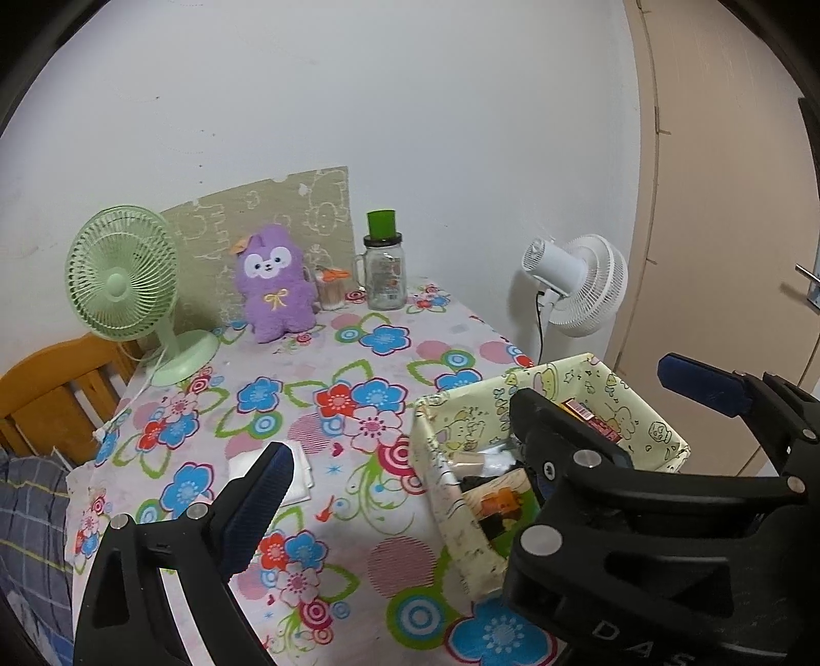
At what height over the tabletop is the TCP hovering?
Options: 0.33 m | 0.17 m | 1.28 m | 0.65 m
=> 0.17 m
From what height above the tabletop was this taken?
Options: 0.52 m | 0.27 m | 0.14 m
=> 0.27 m
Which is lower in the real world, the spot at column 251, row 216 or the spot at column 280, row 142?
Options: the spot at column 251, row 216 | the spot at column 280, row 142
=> the spot at column 251, row 216
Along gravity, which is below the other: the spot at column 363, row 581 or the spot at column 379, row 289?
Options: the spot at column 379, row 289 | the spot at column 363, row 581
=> the spot at column 363, row 581
